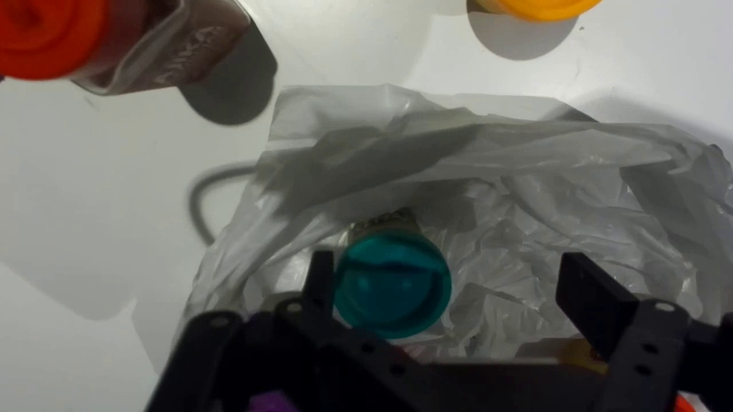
viewer distance to the round teal-lidded tub at (392, 285) (m): 0.179
camera depth of pixel (222, 159) (m): 0.216
depth at pixel (351, 236) (m): 0.194
pixel (638, 318) depth value (m): 0.109
